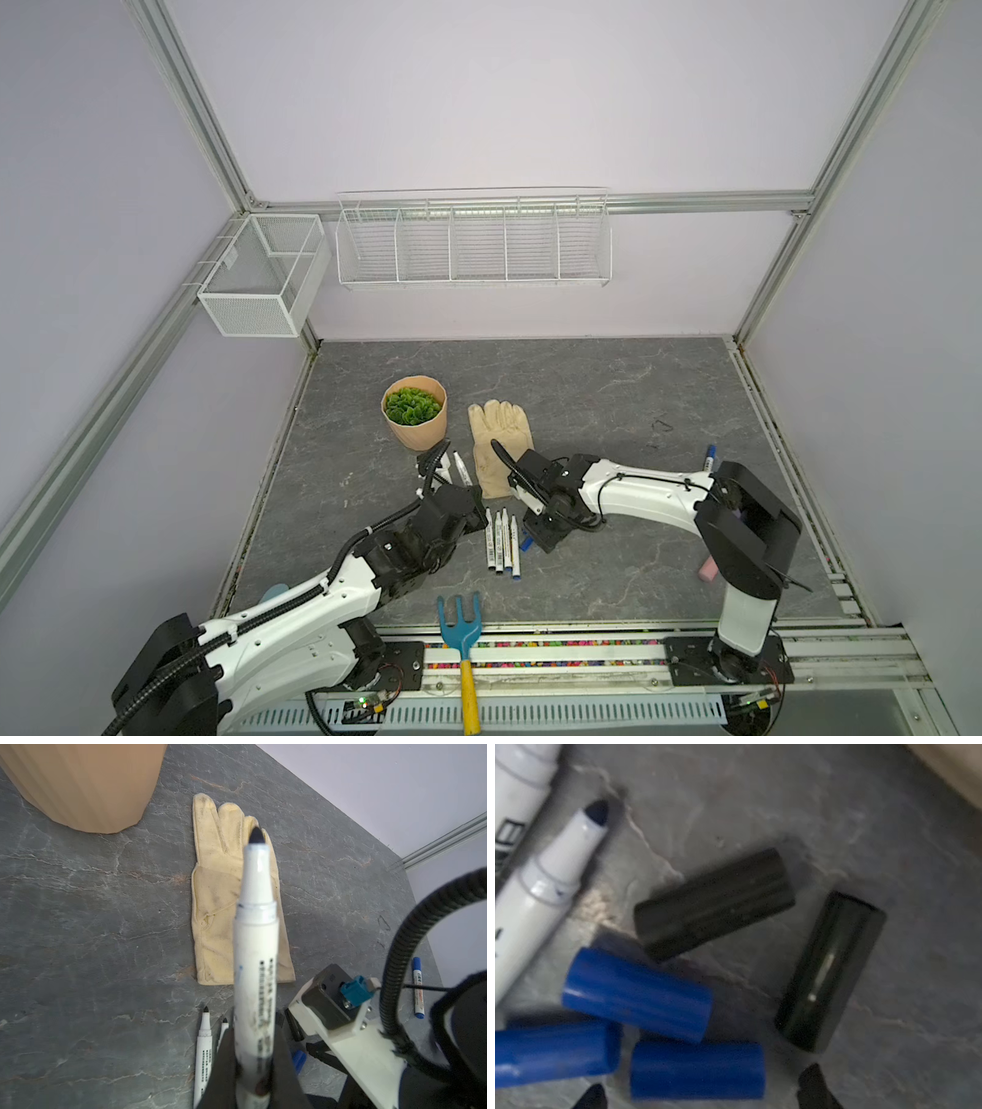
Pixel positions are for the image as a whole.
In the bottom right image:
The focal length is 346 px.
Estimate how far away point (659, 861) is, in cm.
8.2
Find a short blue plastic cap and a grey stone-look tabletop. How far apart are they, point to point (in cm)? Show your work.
Short blue plastic cap: at (696, 1070), depth ≈ 8.6 cm
Grey stone-look tabletop: at (955, 1036), depth ≈ 9.4 cm
Difference across the image ≈ 7.0 cm
Depth difference = 9.4 - 8.6 = 0.8 cm
Total distance = √(difference across the image² + depth difference²) = √(7.0² + 0.8²) = 7.0 cm
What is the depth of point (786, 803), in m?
0.077
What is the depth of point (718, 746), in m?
0.074
